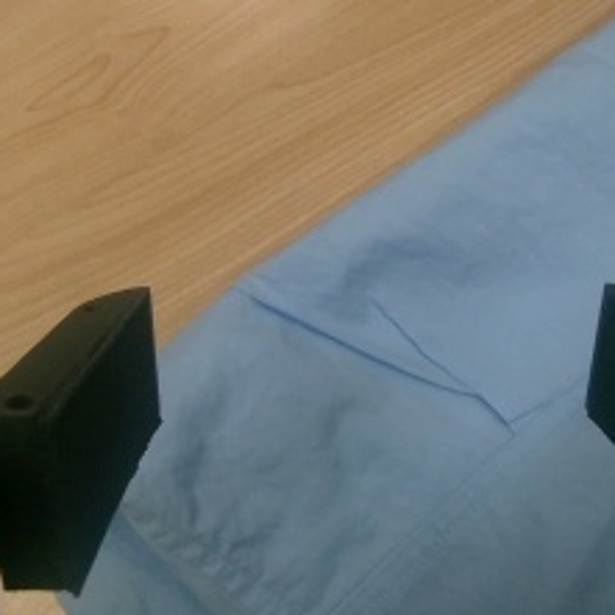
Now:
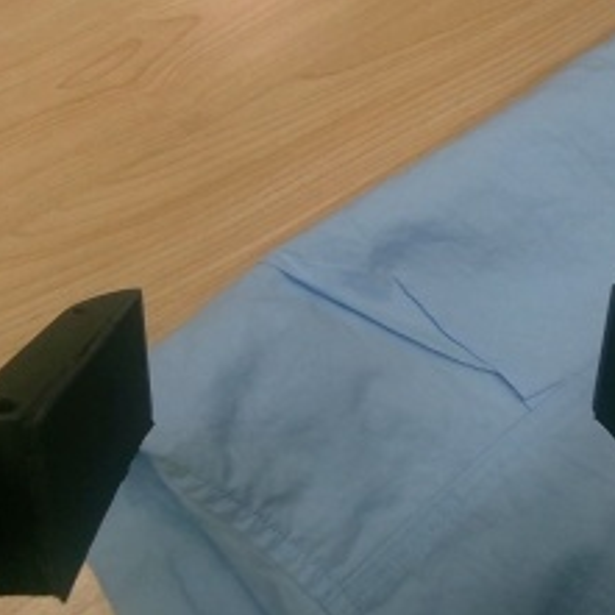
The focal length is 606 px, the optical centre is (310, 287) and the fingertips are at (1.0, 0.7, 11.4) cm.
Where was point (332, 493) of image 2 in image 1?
[304, 533]
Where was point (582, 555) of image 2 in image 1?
[570, 589]
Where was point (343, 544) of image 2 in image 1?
[317, 585]
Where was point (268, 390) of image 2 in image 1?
[236, 427]
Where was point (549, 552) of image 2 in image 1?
[535, 587]
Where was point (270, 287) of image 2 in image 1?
[240, 315]
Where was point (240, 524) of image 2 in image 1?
[209, 569]
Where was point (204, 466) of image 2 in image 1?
[169, 511]
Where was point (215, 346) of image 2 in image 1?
[181, 382]
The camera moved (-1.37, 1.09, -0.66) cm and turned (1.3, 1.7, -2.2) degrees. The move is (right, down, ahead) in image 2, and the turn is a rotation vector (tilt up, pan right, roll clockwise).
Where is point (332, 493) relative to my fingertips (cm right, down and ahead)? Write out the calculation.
In image 1: (304, 533)
Lens distortion: small
Corrected for the turn = (304, 533) rotated by (-1.3, -1.7, 2.2) degrees = (276, 549)
Shift in x = 276 - 332 = -56 px
Pixels from centre = 276 - 310 = -34 px
Depth = (focal length × move right - pixels from centre × move ahead) / shift = (606 × (-1.37) - (-34) × (-0.66)) / (-56) = (-830.22 - 22.44) / (-56) = -852.66 / (-56) = 15.2 cm
Right of the camera = (x - centre x) × depth / focal length = (332 - 310) × 15.2 / 606 = 0.6 cm
Down from the camera = (y - centre y) × depth / focal length = (493 - 287) × 15.2 / 606 = 5.2 cm
From the fingertips = (right, down, depth) - fingertips = (0.6, 5.2, 15.2) - (1.0, 0.7, 11.4) = (-0.4, 4.5, 3.8) cm
Would closing now pinch that exact spot? no
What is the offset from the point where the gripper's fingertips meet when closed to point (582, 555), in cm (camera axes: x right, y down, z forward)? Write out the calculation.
In image 1: (570, 589)
Lens distortion: small
Corrected for the turn = (570, 589) rotated by (-1.3, -1.7, 2.2) degrees = (540, 612)
Shift in y = 612 - 555 = 57 px
Pixels from centre = 612 - 287 = 325 px
Depth = (focal length × move down - pixels from centre × move ahead) / shift = (606 × 1.09 - 325 × (-0.66)) / 57 = (660.54 - (-214.5)) / 57 = 875.04 / 57 = 15.4 cm
Right of the camera = (x - centre x) × depth / focal length = (582 - 310) × 15.4 / 606 = 6.9 cm
Down from the camera = (y - centre y) × depth / focal length = (555 - 287) × 15.4 / 606 = 6.8 cm
From the fingertips = (right, down, depth) - fingertips = (6.9, 6.8, 15.4) - (1.0, 0.7, 11.4) = (5.9, 6.1, 4.0) cm
Would closing now pinch that exact spot? no
